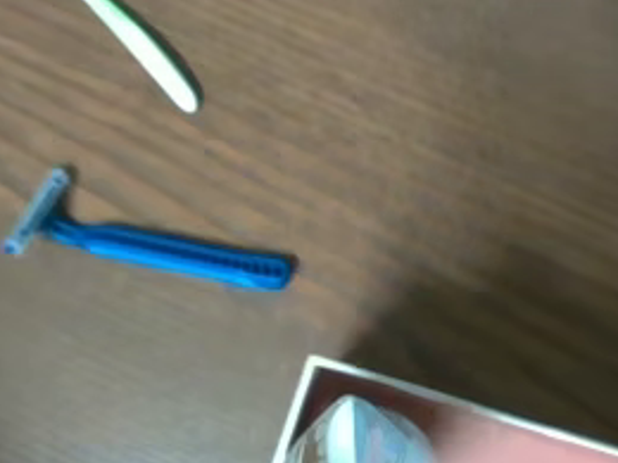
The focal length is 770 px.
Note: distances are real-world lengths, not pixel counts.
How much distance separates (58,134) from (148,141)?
4.1cm

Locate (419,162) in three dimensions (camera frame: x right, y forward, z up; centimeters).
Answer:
(4.8, 33.4, 3.0)

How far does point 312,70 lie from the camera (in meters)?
0.35

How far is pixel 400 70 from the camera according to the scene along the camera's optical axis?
0.34 m

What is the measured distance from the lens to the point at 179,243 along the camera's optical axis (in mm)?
329

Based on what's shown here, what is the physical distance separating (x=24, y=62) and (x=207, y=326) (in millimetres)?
150

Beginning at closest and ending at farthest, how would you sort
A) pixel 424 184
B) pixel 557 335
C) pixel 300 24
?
pixel 557 335
pixel 424 184
pixel 300 24

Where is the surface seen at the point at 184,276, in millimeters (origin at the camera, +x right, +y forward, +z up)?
(-52, 331, -19)

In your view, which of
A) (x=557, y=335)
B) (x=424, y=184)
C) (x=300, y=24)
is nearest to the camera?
(x=557, y=335)

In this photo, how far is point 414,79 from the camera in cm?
34.4

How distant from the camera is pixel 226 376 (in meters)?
0.32

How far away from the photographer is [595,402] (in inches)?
11.94

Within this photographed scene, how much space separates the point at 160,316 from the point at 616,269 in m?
0.19

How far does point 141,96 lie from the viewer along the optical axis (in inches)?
13.88

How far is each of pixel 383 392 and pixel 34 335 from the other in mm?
149

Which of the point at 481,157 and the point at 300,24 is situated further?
the point at 300,24

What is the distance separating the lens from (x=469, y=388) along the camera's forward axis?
12.16 inches

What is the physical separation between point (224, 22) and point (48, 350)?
165mm

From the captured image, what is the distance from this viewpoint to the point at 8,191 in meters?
0.35

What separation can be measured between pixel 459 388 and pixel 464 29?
0.16 metres

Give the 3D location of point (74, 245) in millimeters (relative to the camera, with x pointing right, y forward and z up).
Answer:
(-99, 333, -6)

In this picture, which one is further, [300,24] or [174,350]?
[300,24]

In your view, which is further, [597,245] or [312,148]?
[312,148]
